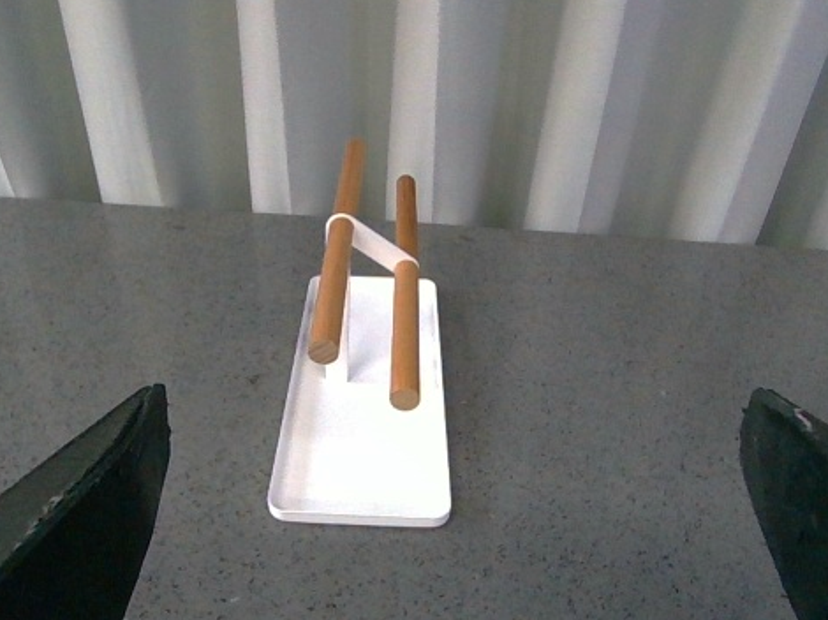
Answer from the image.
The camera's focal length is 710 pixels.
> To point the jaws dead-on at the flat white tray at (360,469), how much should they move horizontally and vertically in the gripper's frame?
left by 0.024 m / down by 0.258 m
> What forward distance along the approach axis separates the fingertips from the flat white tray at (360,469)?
0.238 m
